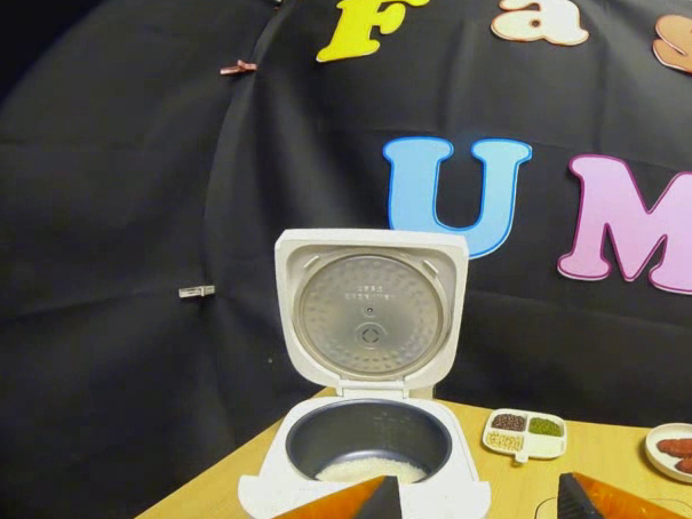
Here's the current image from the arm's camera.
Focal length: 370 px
<question>please estimate depth for the surface at (387,372)
Round it. Tell me briefly.</question>
<answer>About 47 centimetres from the camera.</answer>
<question>The surface at (649,95) from the surface at (603,506), distance? Round it. Tell me briefly.</question>
<answer>Estimated: 86 centimetres.</answer>
<question>What is the true 3D distance from the surface at (603,500) to the surface at (387,372)? Round it. Tell me briefly.</question>
<answer>Looks like 41 centimetres.</answer>
<question>Distance of the surface at (643,466) from the lens? Round it. Tell me briefly.</question>
<answer>35 centimetres or so.</answer>
<question>The surface at (603,506) nearer to the lens than the surface at (649,95)?</question>
<answer>Yes</answer>
